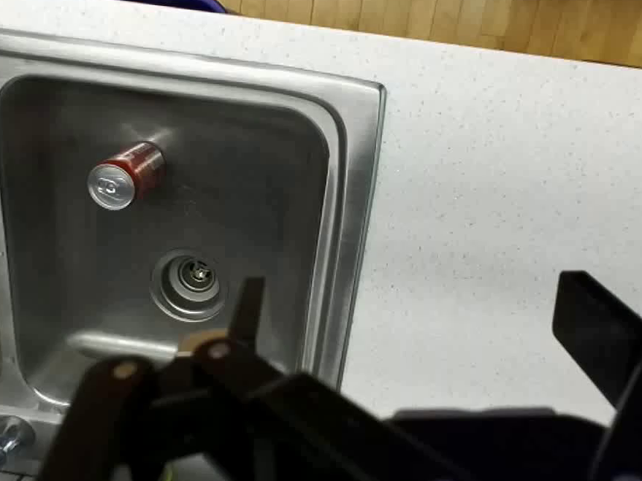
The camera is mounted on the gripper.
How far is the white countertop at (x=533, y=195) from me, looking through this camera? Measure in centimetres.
53.9 centimetres, roughly.
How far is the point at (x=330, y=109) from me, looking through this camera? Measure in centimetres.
52.2 centimetres, roughly.
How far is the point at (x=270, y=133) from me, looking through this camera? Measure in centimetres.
66.2 centimetres, roughly.
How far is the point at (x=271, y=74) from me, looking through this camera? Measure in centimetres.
50.9 centimetres, roughly.
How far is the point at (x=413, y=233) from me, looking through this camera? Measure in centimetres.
56.4 centimetres, roughly.
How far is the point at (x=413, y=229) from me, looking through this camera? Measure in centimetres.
56.3 centimetres, roughly.
